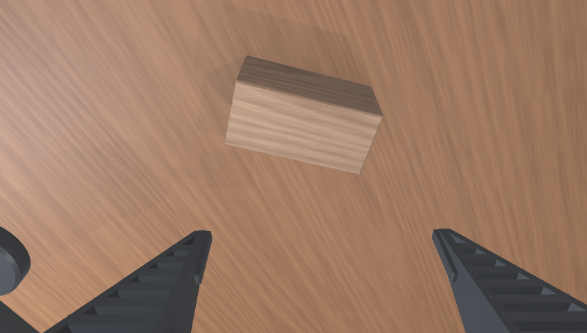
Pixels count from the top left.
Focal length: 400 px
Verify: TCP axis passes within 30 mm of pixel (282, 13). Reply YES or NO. NO.
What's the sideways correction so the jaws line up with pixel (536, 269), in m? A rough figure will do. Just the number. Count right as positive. 0.23
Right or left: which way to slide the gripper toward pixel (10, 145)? left
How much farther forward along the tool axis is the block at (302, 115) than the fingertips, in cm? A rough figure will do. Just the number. 11
